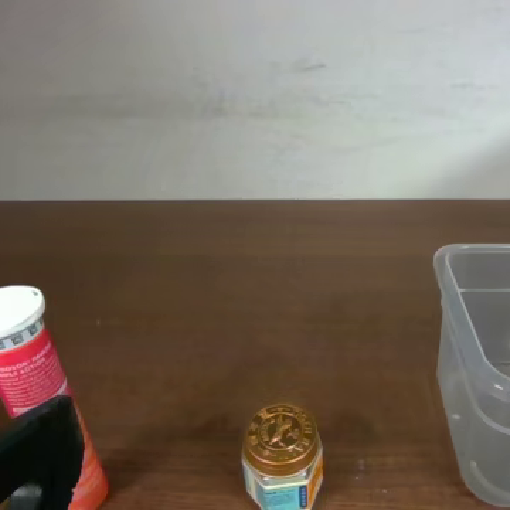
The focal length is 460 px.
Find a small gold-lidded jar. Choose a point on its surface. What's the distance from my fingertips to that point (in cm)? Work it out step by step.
Where the fingertips would meet: pixel (303, 418), depth: about 9.5 cm
Small gold-lidded jar: pixel (282, 444), depth: about 23.7 cm
Forward = object depth - fingertip depth = 23.7 - 9.5 = 14.2 cm
Right of the fingertips: about -1.2 cm
Down from the fingertips: about 6.4 cm
Total distance = sqrt(forward^2 + right^2 + down^2) = sqrt(14.2^2 + (-1.2)^2 + 6.4^2) = 15.6 cm
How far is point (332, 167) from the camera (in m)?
0.63
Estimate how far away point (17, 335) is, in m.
0.19
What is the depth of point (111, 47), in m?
0.57
